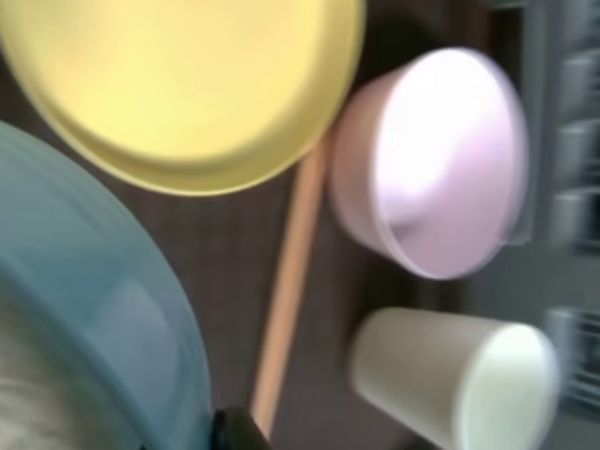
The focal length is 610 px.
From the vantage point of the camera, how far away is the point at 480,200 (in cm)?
37.5

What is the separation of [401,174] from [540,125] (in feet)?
0.306

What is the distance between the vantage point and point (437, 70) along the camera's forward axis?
1.104 ft

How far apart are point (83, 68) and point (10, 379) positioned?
0.182m

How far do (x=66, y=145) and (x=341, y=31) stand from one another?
0.497 ft

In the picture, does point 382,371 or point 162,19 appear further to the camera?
point 382,371

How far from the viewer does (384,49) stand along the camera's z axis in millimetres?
363

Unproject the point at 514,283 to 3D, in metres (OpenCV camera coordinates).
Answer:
(0.134, 0.037, 0.416)

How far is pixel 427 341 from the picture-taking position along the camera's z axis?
1.076 ft

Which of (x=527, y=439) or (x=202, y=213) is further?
(x=527, y=439)

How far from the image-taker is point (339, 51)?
0.316 m

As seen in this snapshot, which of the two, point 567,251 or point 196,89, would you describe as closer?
point 196,89

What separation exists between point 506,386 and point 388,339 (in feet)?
0.202

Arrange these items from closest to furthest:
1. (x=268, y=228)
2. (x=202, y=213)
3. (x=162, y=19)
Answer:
(x=162, y=19), (x=202, y=213), (x=268, y=228)

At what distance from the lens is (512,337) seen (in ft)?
1.042

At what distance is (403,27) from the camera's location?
1.217ft

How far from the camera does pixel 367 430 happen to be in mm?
385

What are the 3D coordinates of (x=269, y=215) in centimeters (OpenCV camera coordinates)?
(-1.7, -0.5, 32.2)

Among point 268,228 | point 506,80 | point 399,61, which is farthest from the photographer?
point 506,80

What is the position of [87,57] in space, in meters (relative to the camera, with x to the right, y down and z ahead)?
(-0.090, -0.071, 0.247)

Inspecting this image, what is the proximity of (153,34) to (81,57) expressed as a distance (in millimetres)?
36

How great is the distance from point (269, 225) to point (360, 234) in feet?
0.162

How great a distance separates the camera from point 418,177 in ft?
1.254
